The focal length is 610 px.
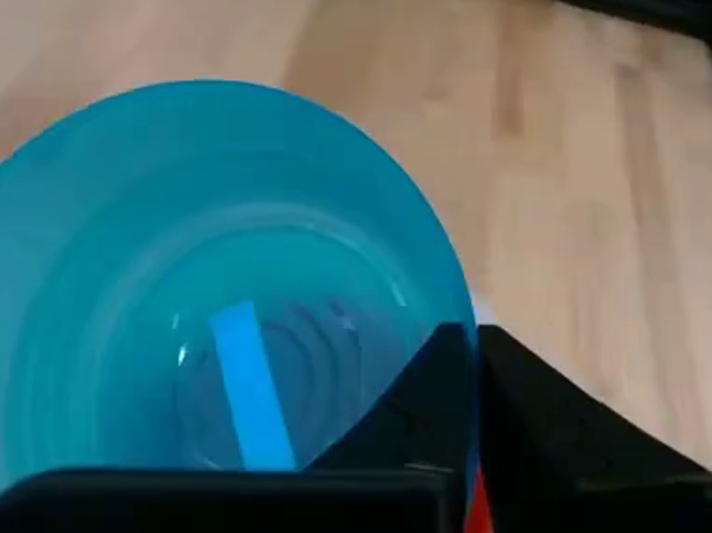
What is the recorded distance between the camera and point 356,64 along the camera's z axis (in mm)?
403

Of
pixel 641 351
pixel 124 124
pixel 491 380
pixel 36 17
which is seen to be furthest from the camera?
pixel 36 17

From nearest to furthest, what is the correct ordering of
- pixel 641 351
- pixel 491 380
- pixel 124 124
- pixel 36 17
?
pixel 491 380, pixel 124 124, pixel 641 351, pixel 36 17

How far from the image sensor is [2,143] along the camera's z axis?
0.325 metres

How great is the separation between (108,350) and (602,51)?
1.456 feet

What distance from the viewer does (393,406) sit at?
7.3 cm

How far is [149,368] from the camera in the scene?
0.484ft

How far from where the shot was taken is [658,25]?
1.614ft

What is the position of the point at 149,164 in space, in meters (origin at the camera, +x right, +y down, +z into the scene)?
(-0.047, -0.024, 0.144)

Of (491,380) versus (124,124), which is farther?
(124,124)

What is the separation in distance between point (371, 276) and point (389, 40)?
12.93 inches

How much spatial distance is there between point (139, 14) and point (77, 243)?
306mm

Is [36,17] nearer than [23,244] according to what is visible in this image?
No

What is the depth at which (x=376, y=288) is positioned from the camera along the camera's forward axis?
0.450ft

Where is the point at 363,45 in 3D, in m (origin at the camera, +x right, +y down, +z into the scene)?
(0.006, -0.152, 0.416)

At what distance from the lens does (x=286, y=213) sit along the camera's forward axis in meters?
0.143

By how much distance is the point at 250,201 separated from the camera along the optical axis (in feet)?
0.475

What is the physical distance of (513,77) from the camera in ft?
1.386

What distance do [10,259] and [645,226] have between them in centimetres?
34.0

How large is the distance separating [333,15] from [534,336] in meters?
0.269

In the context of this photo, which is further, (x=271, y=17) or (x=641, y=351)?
(x=271, y=17)

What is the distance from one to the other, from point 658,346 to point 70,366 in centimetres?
28.5

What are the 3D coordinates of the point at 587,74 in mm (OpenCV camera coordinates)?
(175, -145, 440)
